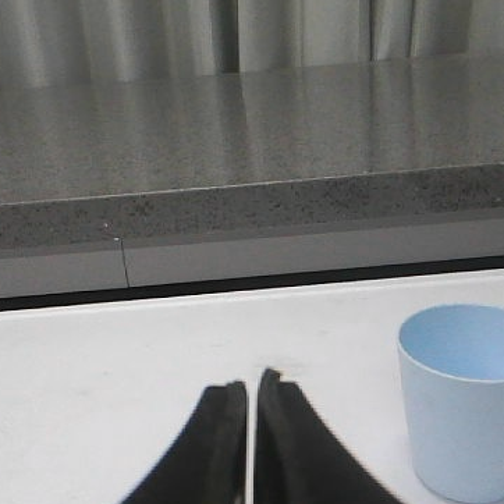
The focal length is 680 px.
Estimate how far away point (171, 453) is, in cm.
9.4
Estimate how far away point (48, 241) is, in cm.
57.1
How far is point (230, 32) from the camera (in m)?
1.147
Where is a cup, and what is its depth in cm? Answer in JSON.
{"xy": [476, 362], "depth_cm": 38.2}
